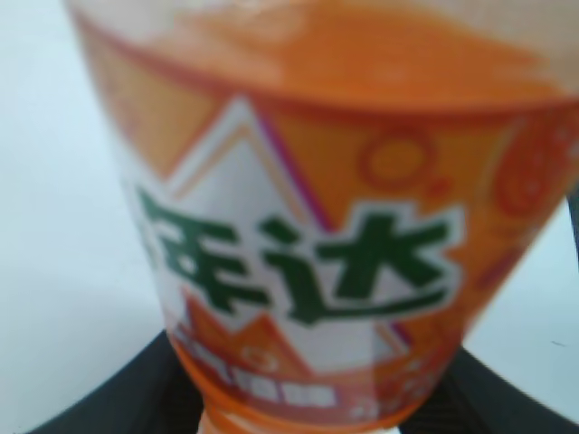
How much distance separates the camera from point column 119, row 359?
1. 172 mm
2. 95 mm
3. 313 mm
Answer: 1
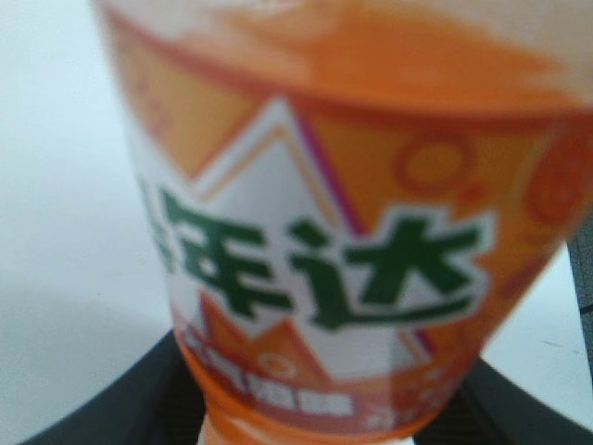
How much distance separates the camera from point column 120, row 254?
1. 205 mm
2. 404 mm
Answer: 1
